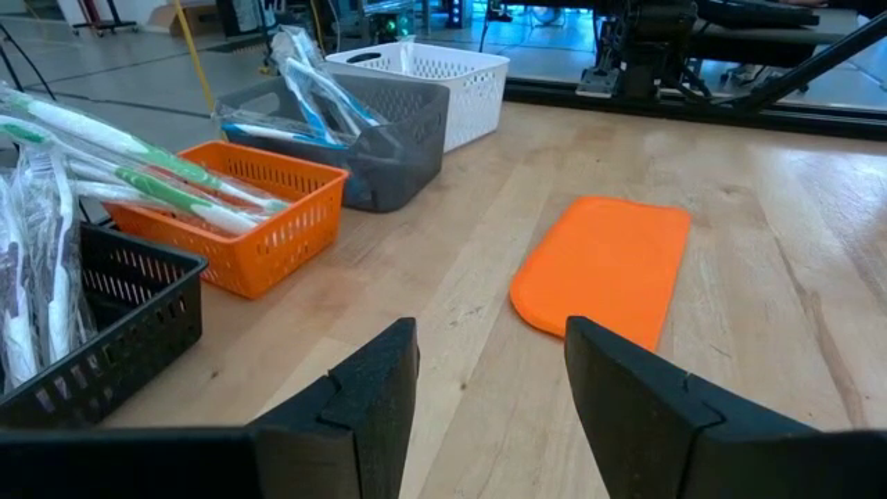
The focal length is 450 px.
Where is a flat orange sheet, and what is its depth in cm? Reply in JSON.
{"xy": [607, 264], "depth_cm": 32.8}
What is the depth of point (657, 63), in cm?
61.6
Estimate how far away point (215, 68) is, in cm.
421.8
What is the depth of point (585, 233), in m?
0.364
